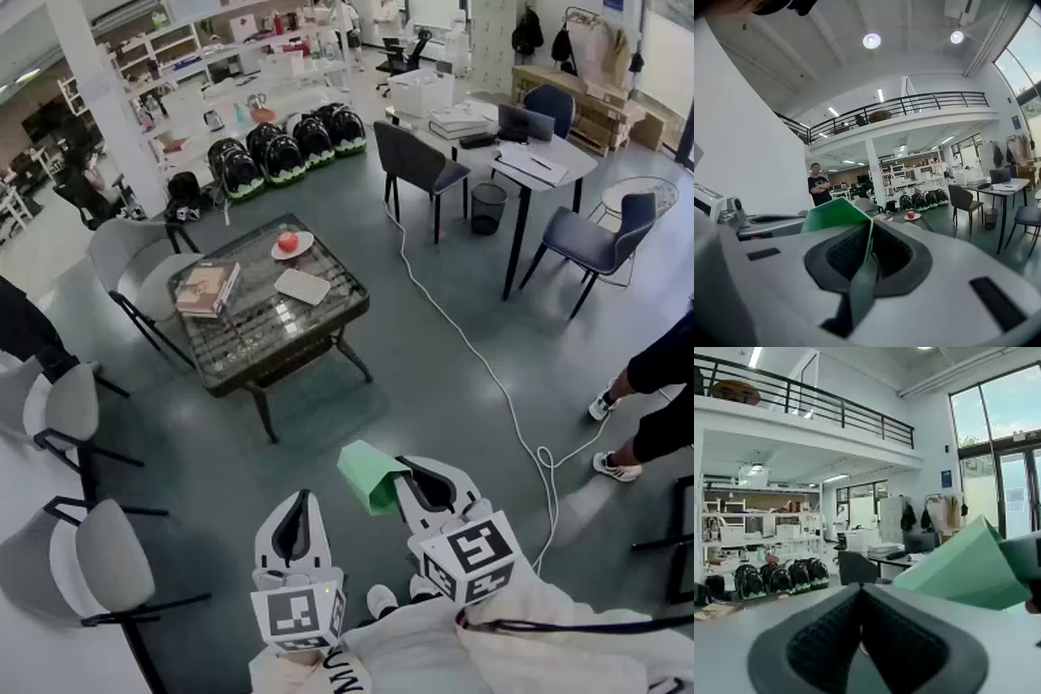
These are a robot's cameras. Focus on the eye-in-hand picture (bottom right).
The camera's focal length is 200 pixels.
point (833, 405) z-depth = 3.64 meters
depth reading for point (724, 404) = 2.12 meters
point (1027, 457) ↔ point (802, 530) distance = 5.04 meters
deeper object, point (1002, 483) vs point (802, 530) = Point (1002, 483)
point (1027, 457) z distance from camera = 3.70 meters
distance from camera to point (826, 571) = 3.07 meters
